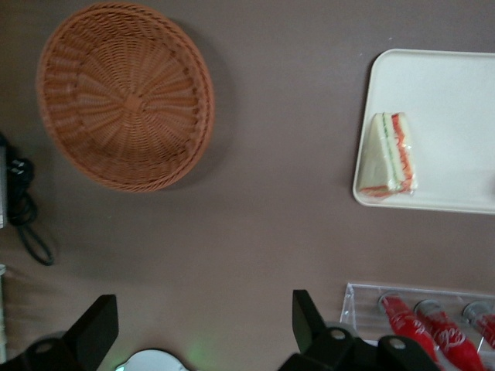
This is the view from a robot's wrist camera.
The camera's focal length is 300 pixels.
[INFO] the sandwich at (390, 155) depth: 46.5cm.
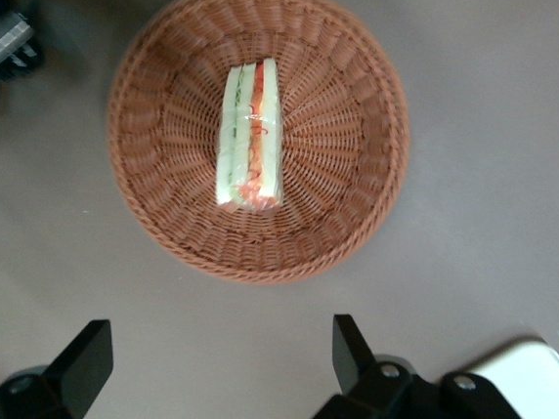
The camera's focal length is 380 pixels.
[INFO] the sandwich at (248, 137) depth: 32.3cm.
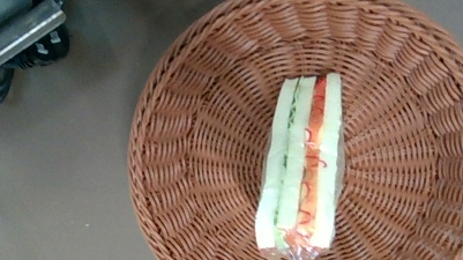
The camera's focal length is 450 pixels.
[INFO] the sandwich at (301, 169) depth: 31.2cm.
